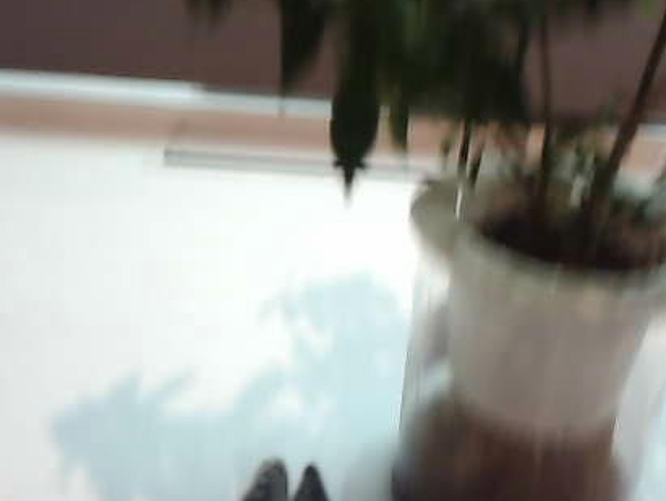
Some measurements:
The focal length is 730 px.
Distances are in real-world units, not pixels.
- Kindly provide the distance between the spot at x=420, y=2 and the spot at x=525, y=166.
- Roughly 14.1 centimetres
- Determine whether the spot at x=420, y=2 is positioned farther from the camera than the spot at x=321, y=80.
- No
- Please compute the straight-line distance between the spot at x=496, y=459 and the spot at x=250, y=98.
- Roughly 52.8 centimetres
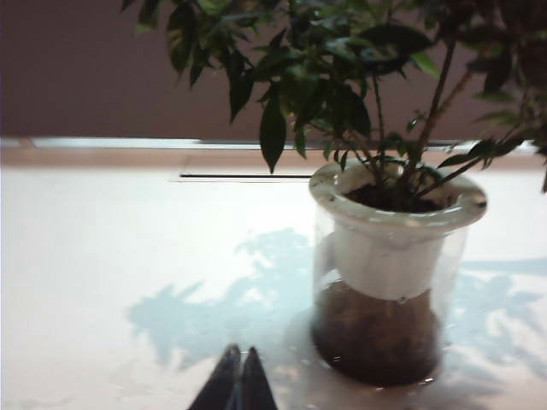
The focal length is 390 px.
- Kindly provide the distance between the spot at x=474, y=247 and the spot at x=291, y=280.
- Roughly 21.6 centimetres
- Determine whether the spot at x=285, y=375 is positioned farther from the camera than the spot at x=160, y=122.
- No
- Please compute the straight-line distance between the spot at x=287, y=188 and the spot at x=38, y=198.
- Roughly 35.7 centimetres
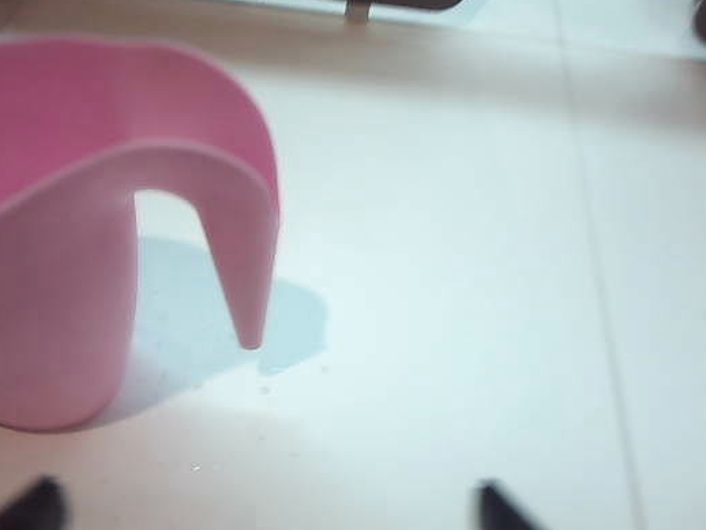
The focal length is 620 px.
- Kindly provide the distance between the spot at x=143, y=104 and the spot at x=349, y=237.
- Roughly 21.6 centimetres
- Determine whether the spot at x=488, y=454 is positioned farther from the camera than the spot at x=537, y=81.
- No
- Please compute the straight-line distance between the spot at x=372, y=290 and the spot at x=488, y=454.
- Roughly 12.6 centimetres
